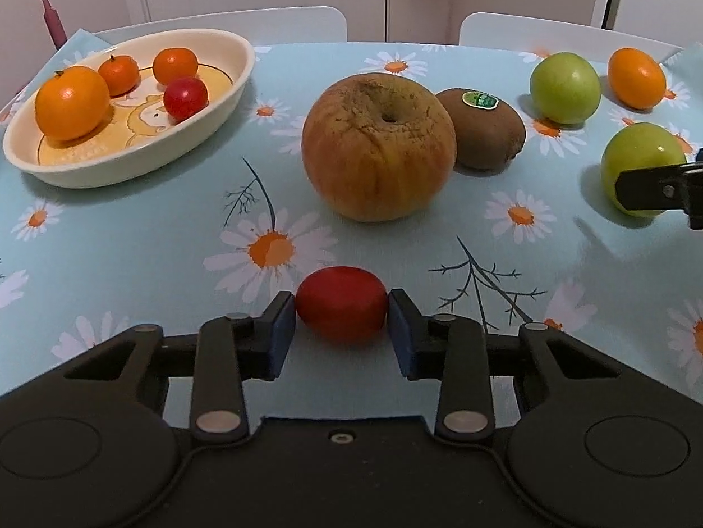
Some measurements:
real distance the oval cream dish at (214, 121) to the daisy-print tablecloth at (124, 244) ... 9 cm
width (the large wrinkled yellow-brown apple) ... 7 cm
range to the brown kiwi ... 21 cm
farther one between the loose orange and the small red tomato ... the loose orange
